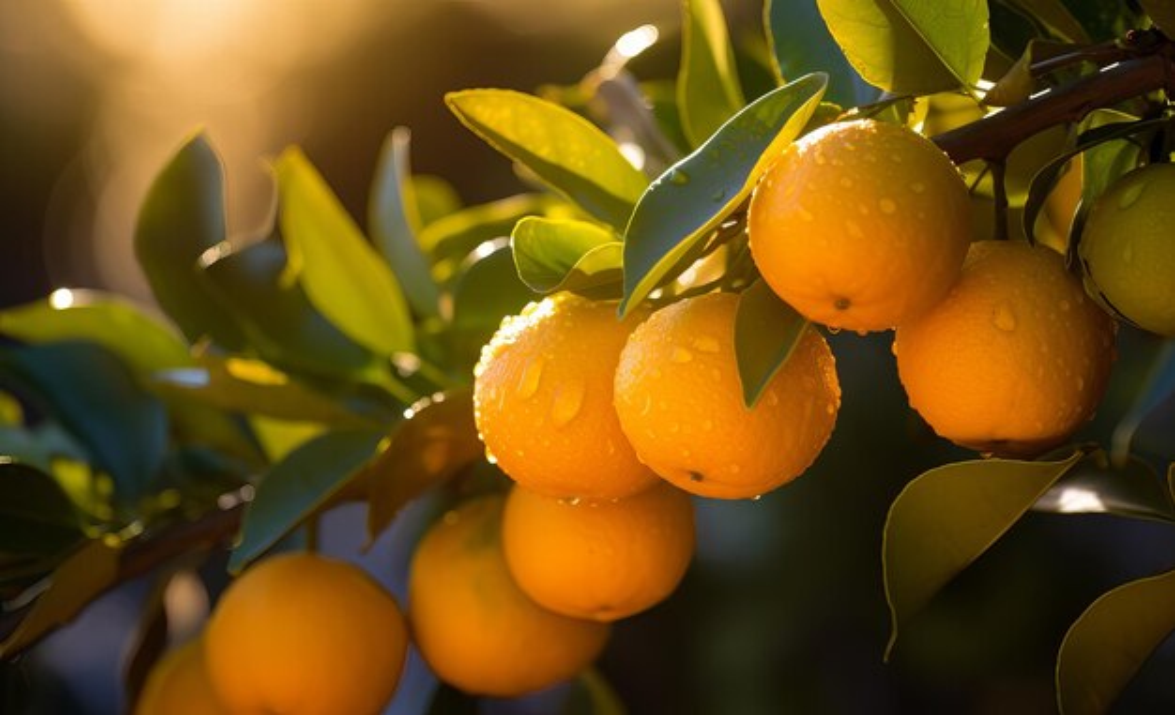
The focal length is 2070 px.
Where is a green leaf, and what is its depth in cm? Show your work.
Position in the image: (712, 184)
Endpoints: (622, 308), (817, 74)
Size in the image = sqrt((817 - 622)**2 + (308 - 74)**2) = 305 px
Physical size ~ 6.9 cm
Depth = focal length * physical size / size in the image = 2070 * 6.9 / 305 = 46.8 cm
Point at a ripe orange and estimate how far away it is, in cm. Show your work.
Position in the image: (712, 406)
Endpoints: (620, 363), (823, 443)
Size in the image = sqrt((823 - 620)**2 + (443 - 363)**2) = 218 px
Physical size ~ 5.2 cm
Depth = focal length * physical size / size in the image = 2070 * 5.2 / 218 = 49.4 cm
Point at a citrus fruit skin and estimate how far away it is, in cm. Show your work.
Position in the image: (860, 226)
Endpoints: (751, 237), (969, 212)
Size in the image = sqrt((969 - 751)**2 + (237 - 212)**2) = 219 px
Physical size ~ 5.0 cm
Depth = focal length * physical size / size in the image = 2070 * 5.0 / 219 = 47.3 cm
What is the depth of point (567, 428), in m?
0.51
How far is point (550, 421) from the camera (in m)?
0.52
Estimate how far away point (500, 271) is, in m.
0.63
